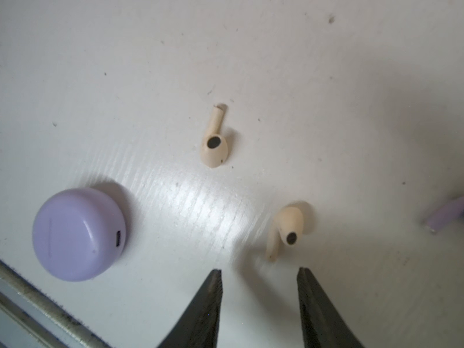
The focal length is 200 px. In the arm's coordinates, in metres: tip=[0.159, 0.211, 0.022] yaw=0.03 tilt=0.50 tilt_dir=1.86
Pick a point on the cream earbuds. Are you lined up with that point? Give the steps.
Cream earbuds: pixel (286, 229)
Going straight down, the gripper lands at: (261, 265)
Gap right in the image: about 0.015 m
Gap up in the image: about 0.023 m
Image right, in the arm's axes = (cos(yaw), sin(yaw)) = (cos(0.03), sin(0.03)) = (1.000, 0.030)
Image up, in the arm's axes = (-sin(yaw), cos(yaw)) = (-0.030, 1.000)
Move = gap right * image right + gap up * image up = 0.015 * (1.000, 0.030) + 0.023 * (-0.030, 1.000) = (0.014, 0.023) m
Target = tip + move = (0.159, 0.211) + (0.014, 0.023) = (0.173, 0.234) m
Length of the move = sqrt(0.014^2 + 0.023^2) = 0.027 m
Lined up (within 0.02 m)? 0.027 >= 0.02, so no
